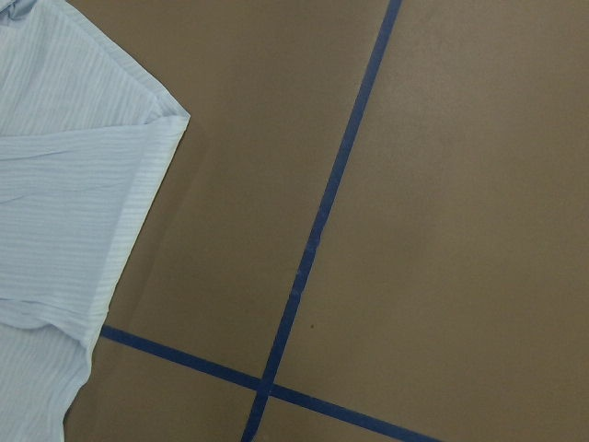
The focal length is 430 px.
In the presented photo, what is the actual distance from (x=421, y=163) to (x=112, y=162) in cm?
26.3

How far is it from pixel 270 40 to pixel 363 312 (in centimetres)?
24.8

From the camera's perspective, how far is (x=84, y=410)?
0.338 meters

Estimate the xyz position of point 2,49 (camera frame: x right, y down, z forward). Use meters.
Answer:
(-0.261, -0.152, 0.376)

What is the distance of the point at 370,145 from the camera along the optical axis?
362mm

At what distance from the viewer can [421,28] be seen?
374mm

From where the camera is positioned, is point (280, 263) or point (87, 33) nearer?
point (280, 263)

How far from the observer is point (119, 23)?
0.378m

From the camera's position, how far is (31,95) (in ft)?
1.216

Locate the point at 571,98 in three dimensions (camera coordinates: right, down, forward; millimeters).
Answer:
(238, -104, 365)

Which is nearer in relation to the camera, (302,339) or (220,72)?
(302,339)

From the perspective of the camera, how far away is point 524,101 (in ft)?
1.198

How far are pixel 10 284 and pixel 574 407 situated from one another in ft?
1.519

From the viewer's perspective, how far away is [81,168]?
14.26 inches

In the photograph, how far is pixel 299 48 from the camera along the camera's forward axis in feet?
1.225

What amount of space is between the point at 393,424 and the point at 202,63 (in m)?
0.339

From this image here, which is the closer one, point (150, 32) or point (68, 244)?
point (68, 244)

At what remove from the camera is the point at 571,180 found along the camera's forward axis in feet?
1.170

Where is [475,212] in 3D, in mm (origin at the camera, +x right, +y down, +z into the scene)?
(150, -6, 354)

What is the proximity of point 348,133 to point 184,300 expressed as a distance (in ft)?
0.643

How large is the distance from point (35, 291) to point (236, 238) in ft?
0.548
